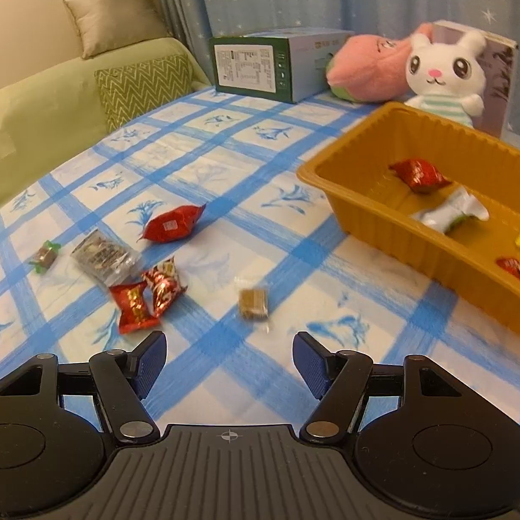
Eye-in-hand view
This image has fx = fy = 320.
[request] How much length does the red packet at [171, 225] have? (Unit: millimetres) Leave out the unit.
[reply] 60
[request] check: width of the red packet at [171, 225] < 10 mm?
[reply] Nope.
[request] Which has more distance from the camera: the white rabbit toy or the green box?
[reply] green box
[request] Depth of the red packet at [171, 225] from the viewer? (Unit: millimetres) Leave out the unit.
[reply] 298
